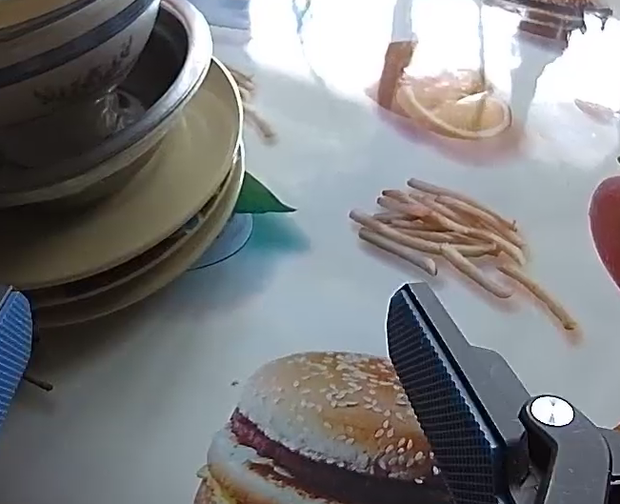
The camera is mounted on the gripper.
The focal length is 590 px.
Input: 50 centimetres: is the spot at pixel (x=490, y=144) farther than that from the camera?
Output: no
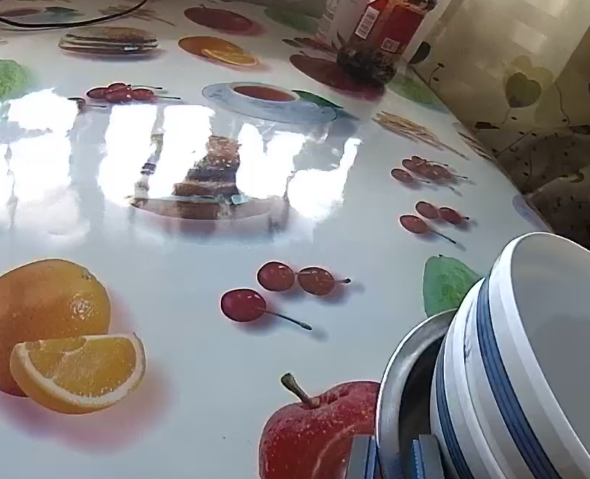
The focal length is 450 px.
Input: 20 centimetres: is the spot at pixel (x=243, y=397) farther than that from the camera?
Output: no
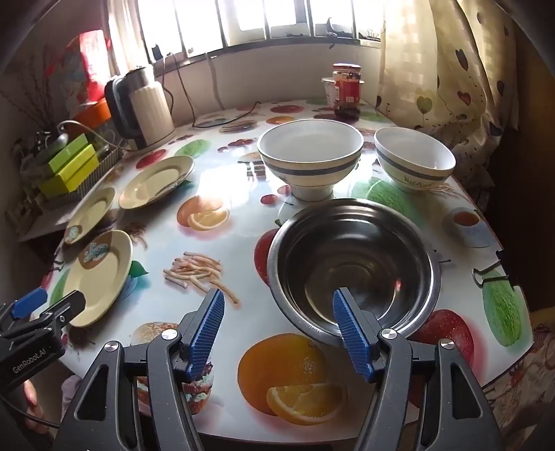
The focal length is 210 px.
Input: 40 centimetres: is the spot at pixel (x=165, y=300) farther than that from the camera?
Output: no
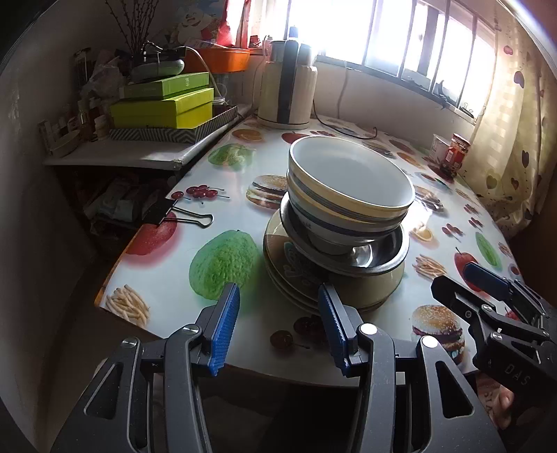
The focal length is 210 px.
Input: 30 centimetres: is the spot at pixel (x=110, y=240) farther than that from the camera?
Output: yes
